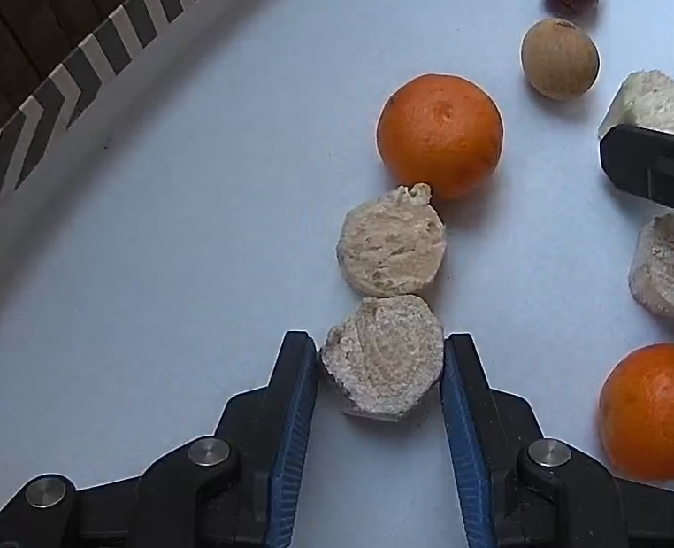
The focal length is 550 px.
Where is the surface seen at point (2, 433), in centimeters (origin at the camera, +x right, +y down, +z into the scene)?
(-9.4, 4.6, 12.8)

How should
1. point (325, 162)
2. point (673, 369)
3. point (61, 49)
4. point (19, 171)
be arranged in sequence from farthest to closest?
point (61, 49) → point (325, 162) → point (19, 171) → point (673, 369)

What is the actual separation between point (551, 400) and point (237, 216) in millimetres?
96

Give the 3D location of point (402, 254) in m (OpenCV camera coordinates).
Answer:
(0.015, -0.004, 0.125)

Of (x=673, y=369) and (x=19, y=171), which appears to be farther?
(x=19, y=171)

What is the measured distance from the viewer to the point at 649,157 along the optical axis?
4.76 inches

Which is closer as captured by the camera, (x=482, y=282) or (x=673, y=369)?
(x=673, y=369)

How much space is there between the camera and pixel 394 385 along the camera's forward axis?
11.3 cm

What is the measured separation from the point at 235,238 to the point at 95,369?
5.2 cm

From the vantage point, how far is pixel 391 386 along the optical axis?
11.4 centimetres

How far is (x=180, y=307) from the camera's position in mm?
138

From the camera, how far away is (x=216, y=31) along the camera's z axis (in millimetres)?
158

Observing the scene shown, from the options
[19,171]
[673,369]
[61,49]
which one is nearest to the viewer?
[673,369]

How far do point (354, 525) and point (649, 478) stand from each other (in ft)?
0.233

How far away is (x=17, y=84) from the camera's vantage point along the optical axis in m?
0.210

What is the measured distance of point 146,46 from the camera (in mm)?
138

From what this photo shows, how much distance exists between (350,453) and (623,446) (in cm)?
6.4

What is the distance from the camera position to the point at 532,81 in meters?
0.146

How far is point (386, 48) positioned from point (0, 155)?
0.384 feet

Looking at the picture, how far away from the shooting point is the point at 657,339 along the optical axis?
0.439 ft

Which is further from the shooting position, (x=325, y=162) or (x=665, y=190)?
(x=325, y=162)

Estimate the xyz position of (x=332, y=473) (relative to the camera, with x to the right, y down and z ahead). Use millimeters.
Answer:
(-2, 48, 127)

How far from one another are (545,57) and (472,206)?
4.9 centimetres
